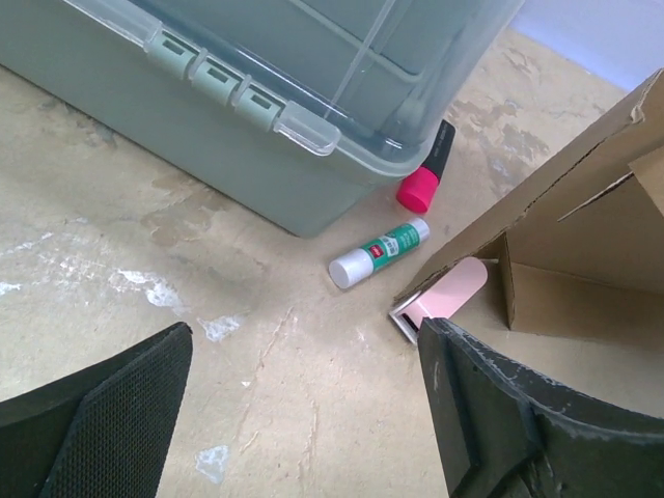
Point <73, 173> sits 25.8 cm from the camera.
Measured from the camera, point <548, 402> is 8.1 cm away.
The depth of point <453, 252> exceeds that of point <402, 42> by 12.5 cm.
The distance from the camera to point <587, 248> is 33.5 cm.
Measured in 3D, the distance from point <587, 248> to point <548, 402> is 29.9 cm.
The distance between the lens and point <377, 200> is 34.1 cm.
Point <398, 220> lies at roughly 34.1 cm from the camera.
